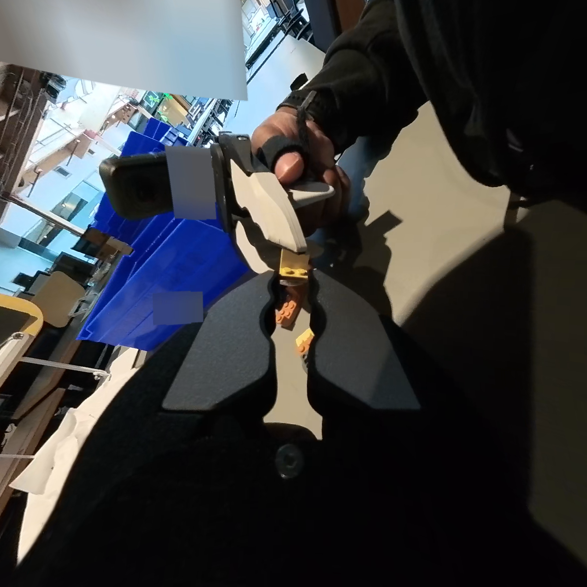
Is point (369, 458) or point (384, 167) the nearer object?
point (369, 458)

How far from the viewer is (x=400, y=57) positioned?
0.781ft

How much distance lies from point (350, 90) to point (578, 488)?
0.316 meters

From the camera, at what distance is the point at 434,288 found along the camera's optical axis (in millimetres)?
157

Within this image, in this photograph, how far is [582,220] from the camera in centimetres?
12.4

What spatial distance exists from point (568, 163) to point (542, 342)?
8.3cm

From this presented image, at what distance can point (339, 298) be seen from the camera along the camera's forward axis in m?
0.102

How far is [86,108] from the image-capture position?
4.973 metres

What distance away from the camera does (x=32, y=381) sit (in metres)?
1.805

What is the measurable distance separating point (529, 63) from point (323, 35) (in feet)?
3.260

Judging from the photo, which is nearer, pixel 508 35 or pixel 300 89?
pixel 508 35

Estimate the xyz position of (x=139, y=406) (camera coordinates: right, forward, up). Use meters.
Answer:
(-0.039, 0.063, -0.029)

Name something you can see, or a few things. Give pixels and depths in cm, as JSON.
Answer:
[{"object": "orange brick", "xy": [287, 312], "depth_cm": 22.1}, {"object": "yellow brick", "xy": [303, 338], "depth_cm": 18.7}]

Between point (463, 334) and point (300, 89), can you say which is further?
point (300, 89)

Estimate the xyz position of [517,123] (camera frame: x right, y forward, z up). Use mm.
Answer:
(98, 108, 75)

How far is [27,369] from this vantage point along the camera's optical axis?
1.809 meters

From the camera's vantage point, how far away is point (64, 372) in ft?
4.755

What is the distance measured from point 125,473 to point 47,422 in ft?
5.797
